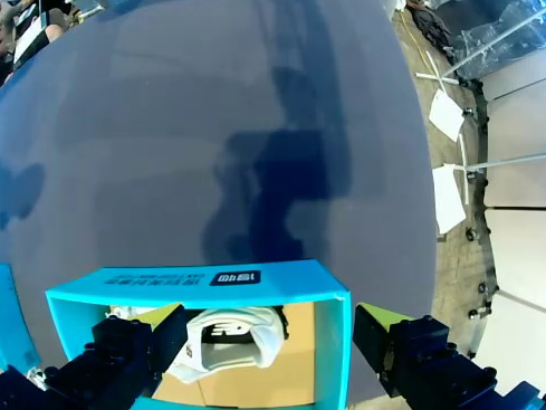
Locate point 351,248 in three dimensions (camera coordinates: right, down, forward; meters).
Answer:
(0.119, 0.065, 0.341)

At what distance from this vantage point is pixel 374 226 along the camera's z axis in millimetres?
344

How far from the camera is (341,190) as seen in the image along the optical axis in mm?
343

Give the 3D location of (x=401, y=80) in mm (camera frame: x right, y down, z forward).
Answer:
(241, -238, 354)

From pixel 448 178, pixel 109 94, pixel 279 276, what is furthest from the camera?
pixel 448 178

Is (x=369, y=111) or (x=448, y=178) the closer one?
(x=369, y=111)

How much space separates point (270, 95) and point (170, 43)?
232 mm

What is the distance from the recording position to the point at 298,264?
31.3cm

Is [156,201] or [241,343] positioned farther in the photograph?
[156,201]

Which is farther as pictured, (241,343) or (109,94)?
(109,94)

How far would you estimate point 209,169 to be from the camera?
0.335 meters

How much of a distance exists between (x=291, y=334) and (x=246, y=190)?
23.4 cm

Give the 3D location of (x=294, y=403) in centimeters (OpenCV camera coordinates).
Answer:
(4.1, 37.1, 32.5)

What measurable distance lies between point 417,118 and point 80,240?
2.138 ft

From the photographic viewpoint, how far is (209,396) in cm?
31.9

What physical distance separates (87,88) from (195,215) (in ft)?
1.218

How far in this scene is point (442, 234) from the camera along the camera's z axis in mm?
1134

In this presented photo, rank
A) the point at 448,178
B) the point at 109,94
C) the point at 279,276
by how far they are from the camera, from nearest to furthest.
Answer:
the point at 279,276 → the point at 109,94 → the point at 448,178

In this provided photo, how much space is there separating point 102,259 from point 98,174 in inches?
5.81

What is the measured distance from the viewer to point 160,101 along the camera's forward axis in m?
0.334

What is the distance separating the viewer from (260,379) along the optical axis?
12.84 inches

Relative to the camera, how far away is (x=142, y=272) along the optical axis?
299 mm

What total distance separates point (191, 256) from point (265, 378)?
0.807 feet
